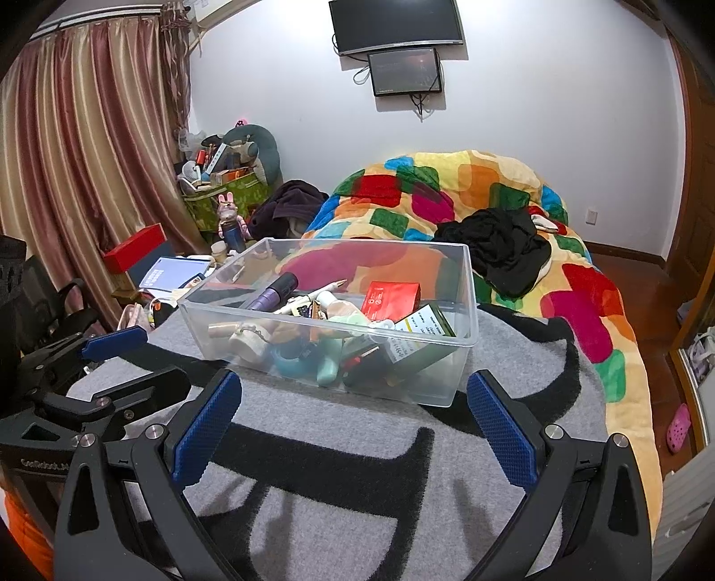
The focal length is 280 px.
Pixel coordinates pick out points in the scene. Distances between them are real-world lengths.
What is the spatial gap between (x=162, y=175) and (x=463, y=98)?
77.36 inches

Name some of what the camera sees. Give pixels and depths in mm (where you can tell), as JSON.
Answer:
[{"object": "clear plastic bin", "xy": [469, 286]}, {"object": "red box", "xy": [134, 248], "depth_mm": 859}, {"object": "purple tube", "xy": [273, 293], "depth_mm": 324}, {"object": "colourful patchwork quilt", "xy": [452, 188], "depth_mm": 771}, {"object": "dark green box", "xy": [426, 321], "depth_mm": 184}]

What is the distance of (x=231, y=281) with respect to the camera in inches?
11.51

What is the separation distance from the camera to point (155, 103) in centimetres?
122.8

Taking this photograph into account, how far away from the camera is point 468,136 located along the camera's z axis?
1.323 metres

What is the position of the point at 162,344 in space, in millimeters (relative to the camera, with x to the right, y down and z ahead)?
(-237, 60, 285)

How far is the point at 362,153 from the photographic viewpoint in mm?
1592

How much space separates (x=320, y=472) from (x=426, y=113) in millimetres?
1722

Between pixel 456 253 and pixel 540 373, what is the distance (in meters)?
0.152

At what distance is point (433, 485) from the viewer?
0.140 metres

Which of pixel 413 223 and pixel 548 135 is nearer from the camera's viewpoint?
pixel 413 223

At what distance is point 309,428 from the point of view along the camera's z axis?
18.8 centimetres

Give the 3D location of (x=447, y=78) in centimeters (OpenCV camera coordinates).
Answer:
(54.1, -123.2, 113.3)

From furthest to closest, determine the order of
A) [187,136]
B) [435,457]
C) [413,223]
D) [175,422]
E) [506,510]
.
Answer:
[187,136] > [413,223] > [435,457] > [506,510] > [175,422]

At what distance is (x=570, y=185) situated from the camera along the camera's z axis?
1229 millimetres

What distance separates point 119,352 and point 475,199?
34.82 inches

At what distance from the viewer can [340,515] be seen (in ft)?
0.419
